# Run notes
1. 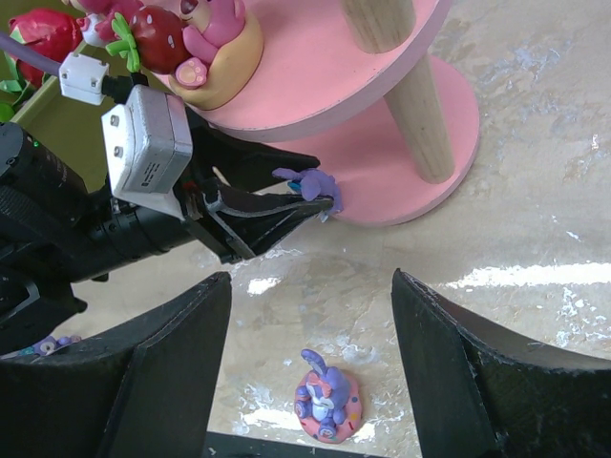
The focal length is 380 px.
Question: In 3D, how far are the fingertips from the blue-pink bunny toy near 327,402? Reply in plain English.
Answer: The fingertips are 18.2 centimeters from the blue-pink bunny toy near 327,402.

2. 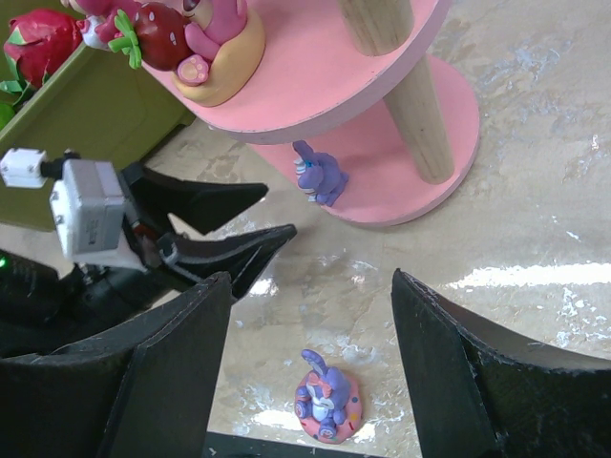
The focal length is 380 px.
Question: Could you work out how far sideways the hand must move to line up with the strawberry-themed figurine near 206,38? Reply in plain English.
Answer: Approximately 5.3 centimeters left.

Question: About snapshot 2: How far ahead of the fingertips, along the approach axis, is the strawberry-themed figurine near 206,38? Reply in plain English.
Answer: 11.4 centimeters in the pointing direction.

